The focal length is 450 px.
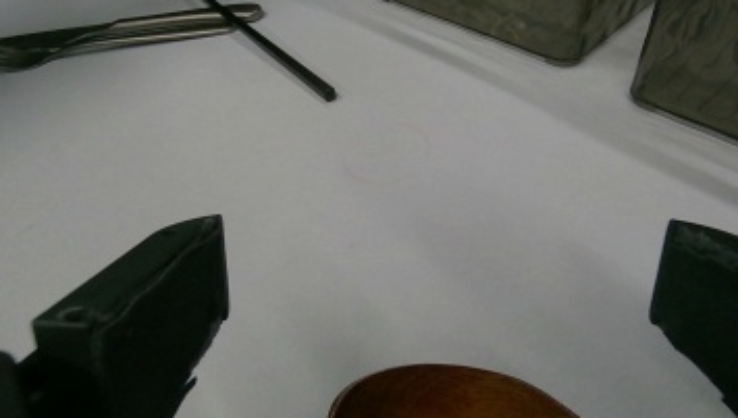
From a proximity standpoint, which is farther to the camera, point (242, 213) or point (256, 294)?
point (242, 213)

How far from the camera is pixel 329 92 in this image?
23.2cm

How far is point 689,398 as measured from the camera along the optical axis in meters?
0.12

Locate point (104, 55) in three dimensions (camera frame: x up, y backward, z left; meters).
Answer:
(0.105, -0.313, 0.180)

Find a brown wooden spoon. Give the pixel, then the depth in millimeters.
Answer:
[462,410], 115 millimeters

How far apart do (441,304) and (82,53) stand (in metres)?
0.32

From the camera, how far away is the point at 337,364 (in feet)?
0.47

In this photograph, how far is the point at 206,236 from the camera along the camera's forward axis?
0.08 meters

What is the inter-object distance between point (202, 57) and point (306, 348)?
0.705 feet

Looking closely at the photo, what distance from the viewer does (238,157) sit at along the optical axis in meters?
0.22

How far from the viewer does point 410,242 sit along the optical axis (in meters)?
0.17

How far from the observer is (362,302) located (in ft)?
0.51

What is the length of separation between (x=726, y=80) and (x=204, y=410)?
0.705 feet

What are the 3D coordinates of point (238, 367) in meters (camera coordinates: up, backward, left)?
(-0.051, -0.148, 0.042)

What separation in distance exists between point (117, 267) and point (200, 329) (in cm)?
1.7

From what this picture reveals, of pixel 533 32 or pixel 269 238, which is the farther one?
pixel 533 32

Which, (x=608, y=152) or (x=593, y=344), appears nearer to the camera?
(x=593, y=344)

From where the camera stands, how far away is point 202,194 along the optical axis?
20.5cm
